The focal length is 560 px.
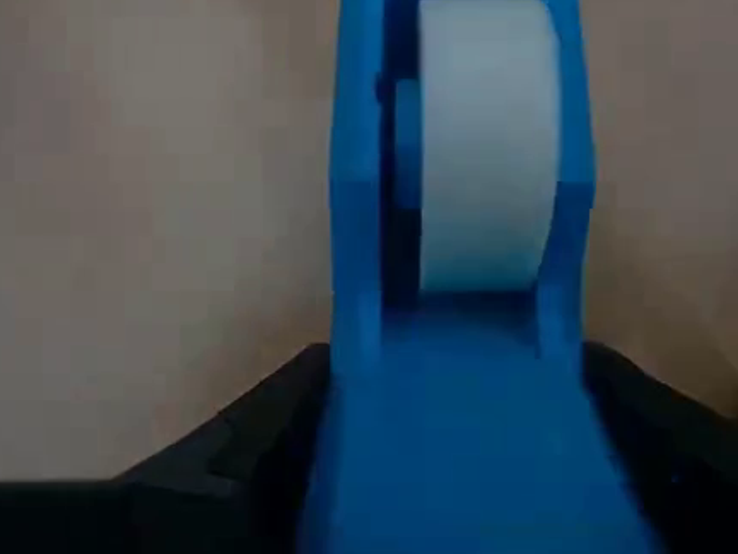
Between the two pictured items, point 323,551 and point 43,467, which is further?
point 43,467

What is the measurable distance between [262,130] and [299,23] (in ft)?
0.10

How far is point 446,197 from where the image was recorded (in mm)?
78

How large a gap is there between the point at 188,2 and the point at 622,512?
0.15 meters

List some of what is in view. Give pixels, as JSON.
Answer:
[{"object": "blue tape dispenser", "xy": [460, 288]}]

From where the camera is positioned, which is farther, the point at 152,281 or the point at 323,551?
the point at 152,281

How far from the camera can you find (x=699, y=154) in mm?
144

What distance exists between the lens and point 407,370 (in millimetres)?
86

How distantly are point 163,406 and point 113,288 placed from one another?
34mm

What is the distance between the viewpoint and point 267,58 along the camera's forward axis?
14.8 centimetres

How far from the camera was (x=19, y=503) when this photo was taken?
0.04 meters

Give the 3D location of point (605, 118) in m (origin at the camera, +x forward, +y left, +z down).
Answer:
(0.145, -0.063, -0.042)

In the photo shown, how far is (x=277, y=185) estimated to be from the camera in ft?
0.49

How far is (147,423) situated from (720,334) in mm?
156

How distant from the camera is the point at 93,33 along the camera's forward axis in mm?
149

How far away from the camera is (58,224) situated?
0.15m

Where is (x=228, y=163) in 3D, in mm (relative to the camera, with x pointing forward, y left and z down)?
(149, 37, -30)

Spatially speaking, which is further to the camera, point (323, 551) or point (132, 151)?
point (132, 151)
